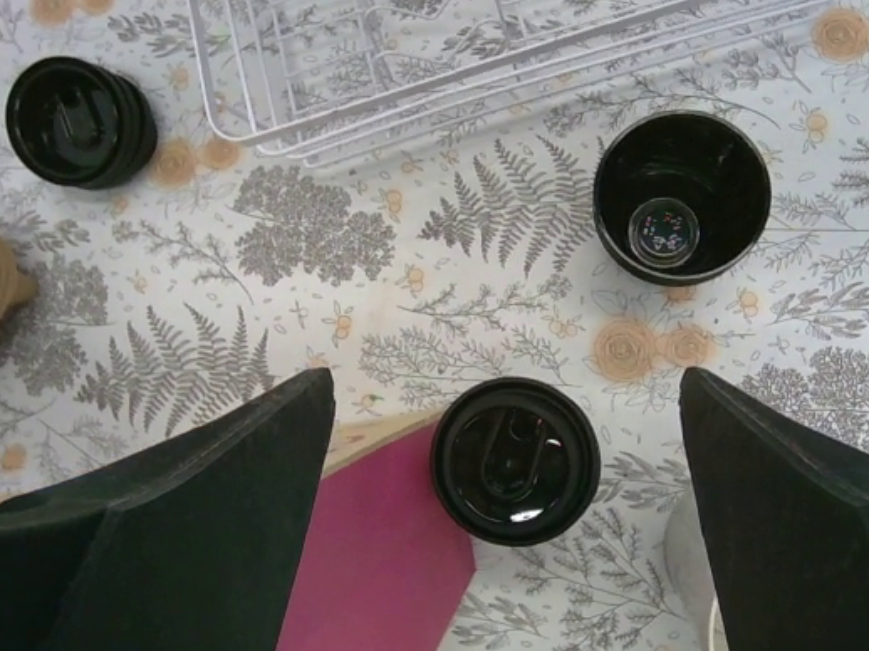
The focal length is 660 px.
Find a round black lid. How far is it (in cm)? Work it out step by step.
Pixel: (515, 450)
Opposite edges: (431, 461), (599, 461)
Apparent size = 599 − 431 = 168 px
Real size ≈ 8.6 cm
Depth = focal length × real size ÷ apparent size = 660 × 8.6 ÷ 168 = 33.8 cm
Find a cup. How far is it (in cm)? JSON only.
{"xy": [683, 182], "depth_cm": 40.0}
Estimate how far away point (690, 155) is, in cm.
37.0
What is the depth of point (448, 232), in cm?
46.8
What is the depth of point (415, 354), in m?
0.46
